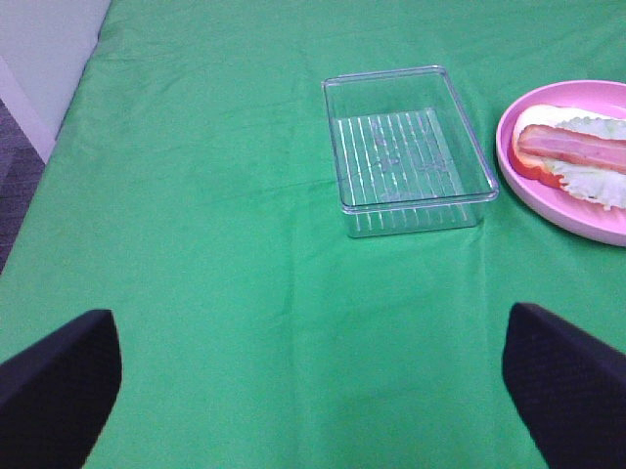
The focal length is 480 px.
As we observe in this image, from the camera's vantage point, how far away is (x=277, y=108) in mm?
567

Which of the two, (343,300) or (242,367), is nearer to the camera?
(242,367)

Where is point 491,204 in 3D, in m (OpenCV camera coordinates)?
(0.169, -0.008, 0.454)

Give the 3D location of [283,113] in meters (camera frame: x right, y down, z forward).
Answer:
(-0.032, -0.115, 0.561)

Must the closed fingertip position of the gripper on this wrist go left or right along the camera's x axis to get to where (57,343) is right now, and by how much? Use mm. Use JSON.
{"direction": "left", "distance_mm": 50}

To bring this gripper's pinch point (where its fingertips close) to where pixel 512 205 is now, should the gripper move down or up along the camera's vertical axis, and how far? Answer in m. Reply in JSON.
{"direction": "up", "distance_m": 0.039}

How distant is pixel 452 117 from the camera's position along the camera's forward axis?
491 mm

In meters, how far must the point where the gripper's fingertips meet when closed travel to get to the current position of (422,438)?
0.257

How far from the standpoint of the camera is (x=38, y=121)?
1.771 feet

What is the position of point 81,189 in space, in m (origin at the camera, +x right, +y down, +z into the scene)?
(-0.237, -0.025, 0.504)

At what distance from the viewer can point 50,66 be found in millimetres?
564

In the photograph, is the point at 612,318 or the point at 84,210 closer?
the point at 612,318

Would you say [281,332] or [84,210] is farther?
[84,210]

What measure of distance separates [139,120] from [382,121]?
0.283 m

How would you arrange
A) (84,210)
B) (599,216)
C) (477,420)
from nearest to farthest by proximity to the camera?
(477,420)
(599,216)
(84,210)

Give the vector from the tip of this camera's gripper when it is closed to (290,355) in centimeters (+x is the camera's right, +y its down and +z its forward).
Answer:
(-1.6, 7.9, 25.6)

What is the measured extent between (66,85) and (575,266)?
588 mm

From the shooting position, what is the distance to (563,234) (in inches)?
16.90

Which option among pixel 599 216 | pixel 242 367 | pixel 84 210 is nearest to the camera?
pixel 242 367

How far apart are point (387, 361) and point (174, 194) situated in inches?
10.48

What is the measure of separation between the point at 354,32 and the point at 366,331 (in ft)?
1.434

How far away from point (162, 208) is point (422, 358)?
0.281 meters

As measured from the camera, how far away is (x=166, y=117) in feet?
1.866

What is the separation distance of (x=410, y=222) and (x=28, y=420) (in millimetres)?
370

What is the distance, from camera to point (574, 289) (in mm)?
395

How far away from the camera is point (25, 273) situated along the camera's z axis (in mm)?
441

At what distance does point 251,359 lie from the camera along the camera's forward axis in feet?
1.235
